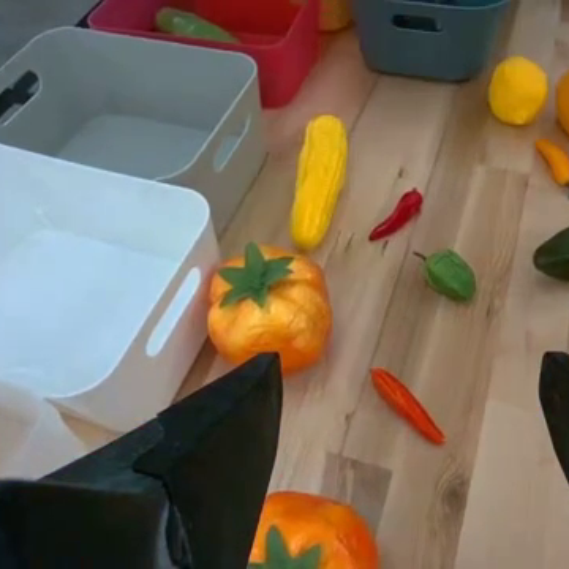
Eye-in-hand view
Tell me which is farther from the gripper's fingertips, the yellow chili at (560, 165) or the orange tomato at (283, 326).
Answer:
The yellow chili
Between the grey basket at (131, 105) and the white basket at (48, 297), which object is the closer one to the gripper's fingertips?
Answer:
The white basket
